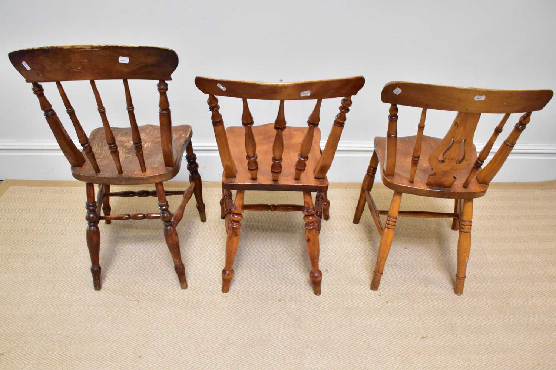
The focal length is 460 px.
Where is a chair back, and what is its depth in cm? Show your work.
Pixel: (280, 119)
Opposite edges: (213, 121), (345, 116)
Span in the image = sqrt((345 - 213)^2 + (121 - 116)^2) = 132 px
Physical span ≈ 33.4 cm
Distance = focal length * physical span / span in the image = 460 * 33.4 / 132 = 116.4 cm
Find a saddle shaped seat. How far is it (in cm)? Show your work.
Pixel: (131, 156)
Opposite edges: (71, 169), (190, 140)
Span in the image = sqrt((190 - 71)^2 + (169 - 140)^2) = 122 px
Physical span ≈ 38.2 cm
Distance = focal length * physical span / span in the image = 460 * 38.2 / 122 = 144.0 cm
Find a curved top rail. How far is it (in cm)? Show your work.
Pixel: (94, 63)
Opposite edges: (11, 62), (176, 62)
Span in the image = 176 - 11 = 165 px
Physical span ≈ 41.5 cm
Distance = focal length * physical span / span in the image = 460 * 41.5 / 165 = 115.7 cm
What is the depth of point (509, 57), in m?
1.832
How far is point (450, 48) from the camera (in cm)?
179.6
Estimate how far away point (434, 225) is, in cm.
183.0
